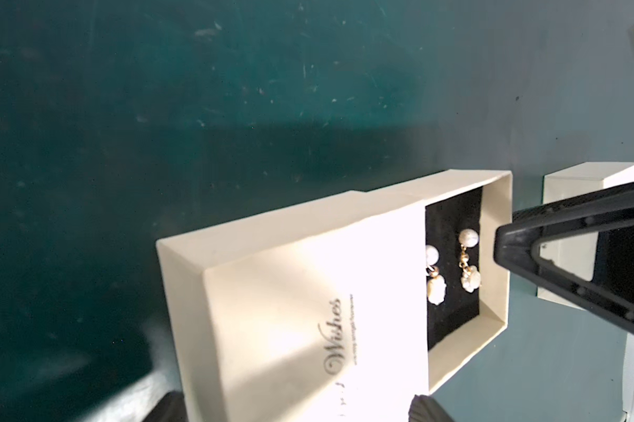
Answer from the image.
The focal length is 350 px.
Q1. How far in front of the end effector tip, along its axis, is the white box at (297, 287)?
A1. 1.0 cm.

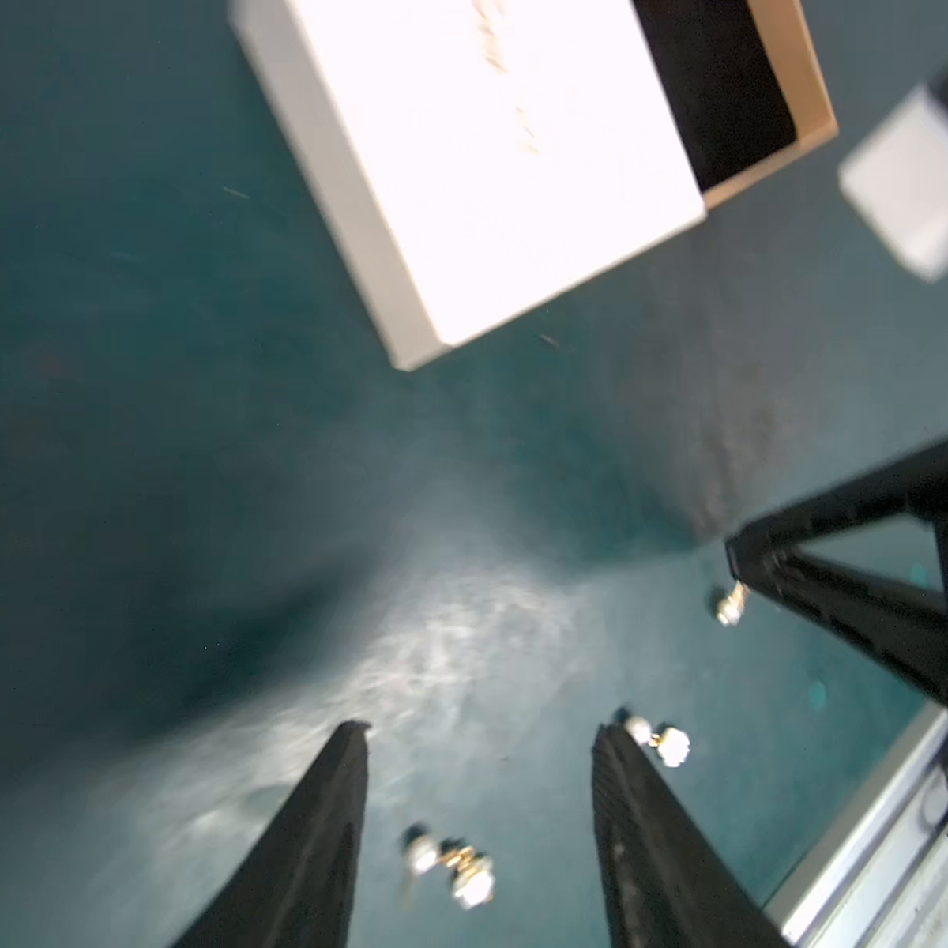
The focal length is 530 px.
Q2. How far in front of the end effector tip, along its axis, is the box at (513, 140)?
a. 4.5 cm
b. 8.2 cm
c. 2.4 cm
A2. b. 8.2 cm

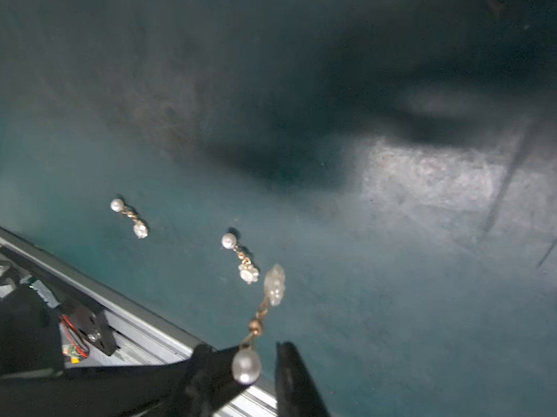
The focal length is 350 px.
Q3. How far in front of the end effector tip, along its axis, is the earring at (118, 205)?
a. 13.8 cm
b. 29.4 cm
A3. a. 13.8 cm

